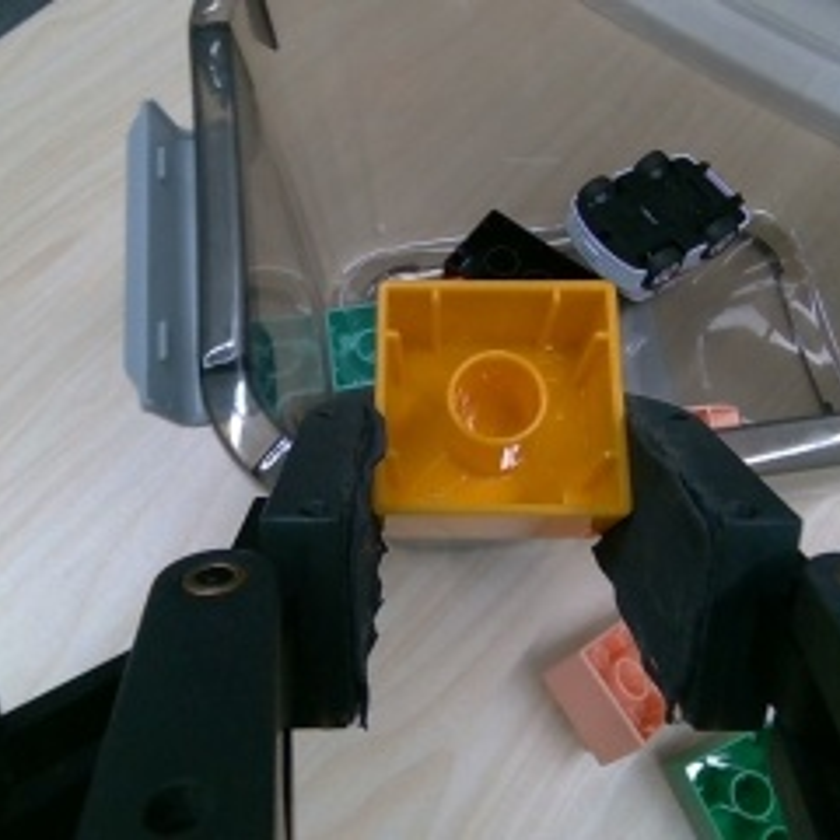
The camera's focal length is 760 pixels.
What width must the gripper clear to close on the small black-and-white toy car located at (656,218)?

4.5 cm

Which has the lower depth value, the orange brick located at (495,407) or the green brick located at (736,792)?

the orange brick

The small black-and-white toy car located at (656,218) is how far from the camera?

26.7 cm

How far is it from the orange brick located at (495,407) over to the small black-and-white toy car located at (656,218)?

17.6 cm

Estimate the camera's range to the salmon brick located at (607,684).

22.8 cm

